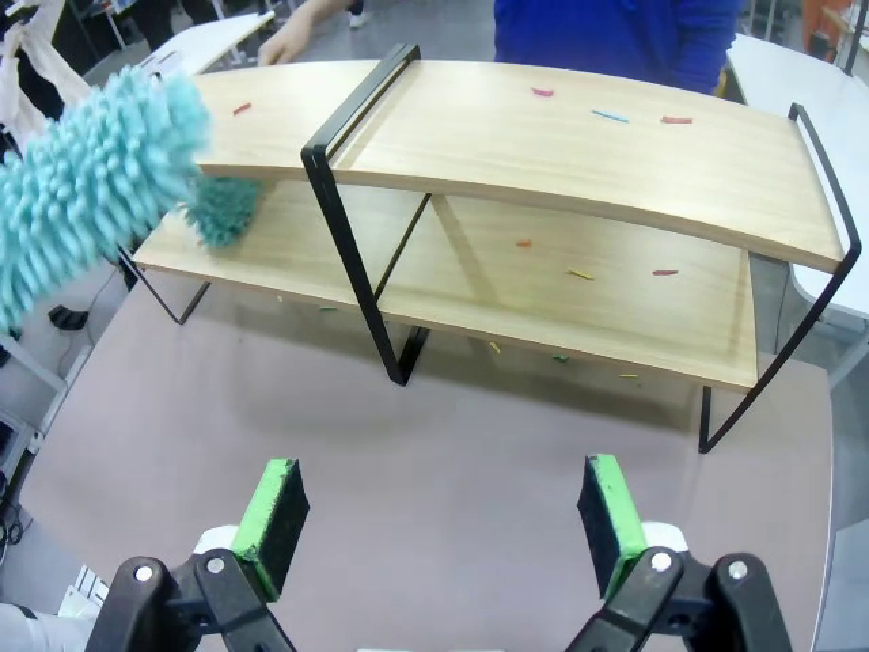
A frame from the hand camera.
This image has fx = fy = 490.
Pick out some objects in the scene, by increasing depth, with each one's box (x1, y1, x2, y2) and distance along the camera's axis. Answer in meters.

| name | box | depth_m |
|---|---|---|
| teal microfiber duster | [0, 68, 209, 331] | 0.211 |
| white table | [22, 284, 832, 652] | 0.537 |
| teal microfiber duster | [186, 177, 262, 247] | 0.565 |
| white table | [141, 11, 274, 75] | 1.612 |

